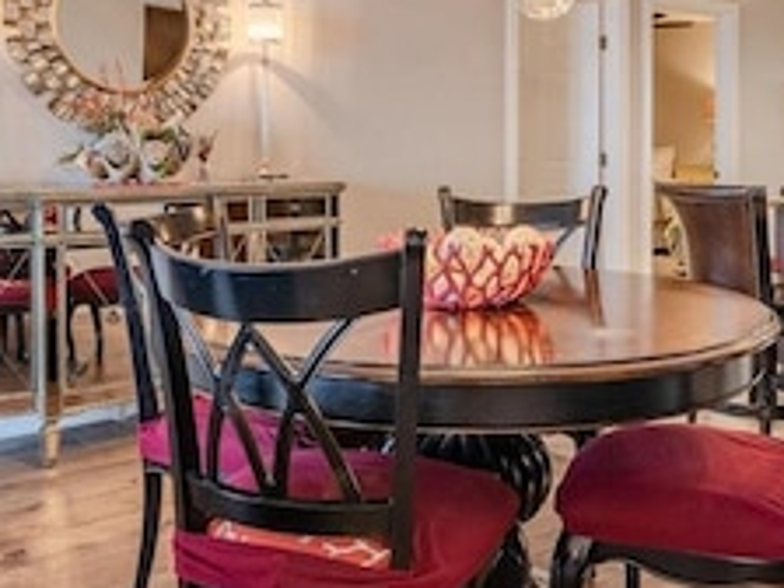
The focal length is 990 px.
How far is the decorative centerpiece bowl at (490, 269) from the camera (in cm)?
203.9
